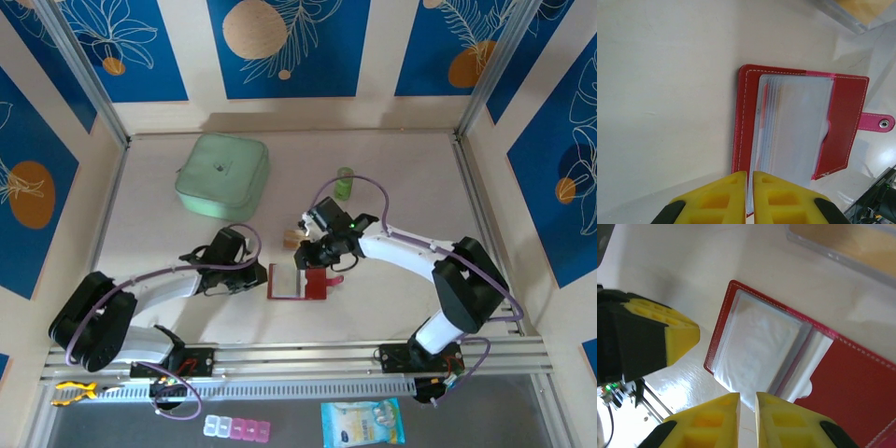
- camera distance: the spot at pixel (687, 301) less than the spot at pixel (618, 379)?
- No
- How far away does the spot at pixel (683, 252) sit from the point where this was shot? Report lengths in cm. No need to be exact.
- 20 cm
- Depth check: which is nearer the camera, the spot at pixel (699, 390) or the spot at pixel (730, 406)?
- The spot at pixel (730, 406)
